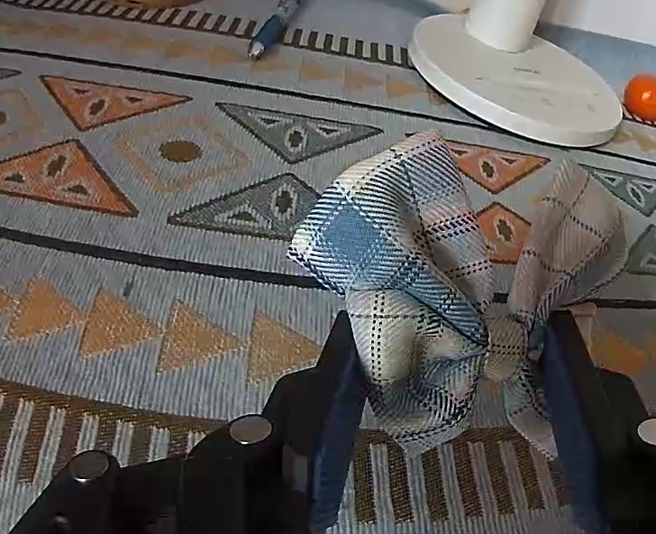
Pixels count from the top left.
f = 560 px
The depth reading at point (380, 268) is 10.6 centimetres.
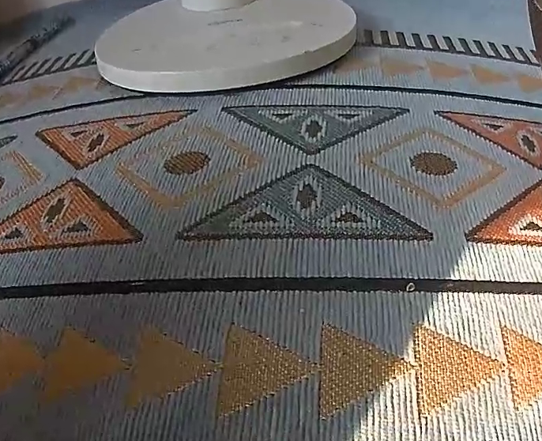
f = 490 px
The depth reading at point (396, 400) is 11.8 centimetres.
